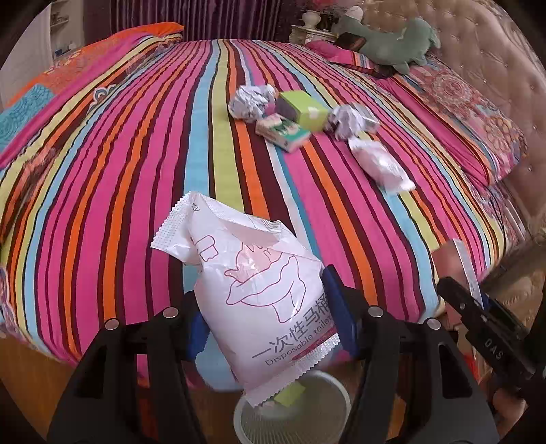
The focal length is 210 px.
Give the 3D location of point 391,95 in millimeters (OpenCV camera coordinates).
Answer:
(493, -523, 655)

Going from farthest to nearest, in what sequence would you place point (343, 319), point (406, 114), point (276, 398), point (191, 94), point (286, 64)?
point (286, 64) > point (406, 114) > point (276, 398) > point (191, 94) > point (343, 319)

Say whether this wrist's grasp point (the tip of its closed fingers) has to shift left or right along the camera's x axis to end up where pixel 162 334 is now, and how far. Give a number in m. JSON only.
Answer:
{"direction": "left", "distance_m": 0.040}

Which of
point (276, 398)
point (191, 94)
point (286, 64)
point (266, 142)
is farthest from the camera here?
point (286, 64)

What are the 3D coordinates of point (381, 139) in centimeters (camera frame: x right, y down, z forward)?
(22.8, -17.3, 37.8)

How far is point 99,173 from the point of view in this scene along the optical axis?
0.743 feet

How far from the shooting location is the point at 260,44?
913 millimetres

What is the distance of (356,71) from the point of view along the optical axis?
79.1 centimetres

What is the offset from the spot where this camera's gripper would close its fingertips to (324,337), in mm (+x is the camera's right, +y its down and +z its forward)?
(25, 22, -42)

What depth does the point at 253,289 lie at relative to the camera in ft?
0.257

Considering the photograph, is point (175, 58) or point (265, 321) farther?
point (175, 58)

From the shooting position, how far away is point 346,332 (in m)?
0.071

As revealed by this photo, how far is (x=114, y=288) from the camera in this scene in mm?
157

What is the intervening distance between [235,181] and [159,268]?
0.134 meters

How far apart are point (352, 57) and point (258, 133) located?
0.925 m

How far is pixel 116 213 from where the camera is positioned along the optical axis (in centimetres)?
20.0

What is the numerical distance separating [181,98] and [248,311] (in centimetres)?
45.3

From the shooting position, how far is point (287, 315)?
82mm

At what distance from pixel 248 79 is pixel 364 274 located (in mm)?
518

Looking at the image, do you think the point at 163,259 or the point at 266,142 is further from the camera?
the point at 266,142

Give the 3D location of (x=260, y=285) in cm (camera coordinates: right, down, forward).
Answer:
(-0.5, 2.5, 8.0)

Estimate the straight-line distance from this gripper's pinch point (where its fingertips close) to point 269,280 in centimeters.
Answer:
4.9

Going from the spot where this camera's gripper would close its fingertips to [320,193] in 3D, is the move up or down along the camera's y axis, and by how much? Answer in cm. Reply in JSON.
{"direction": "up", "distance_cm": 7.0}

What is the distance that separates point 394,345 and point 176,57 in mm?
1001

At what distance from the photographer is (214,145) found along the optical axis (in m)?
0.282

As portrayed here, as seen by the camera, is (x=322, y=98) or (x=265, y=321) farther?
(x=322, y=98)

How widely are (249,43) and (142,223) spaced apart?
1251mm
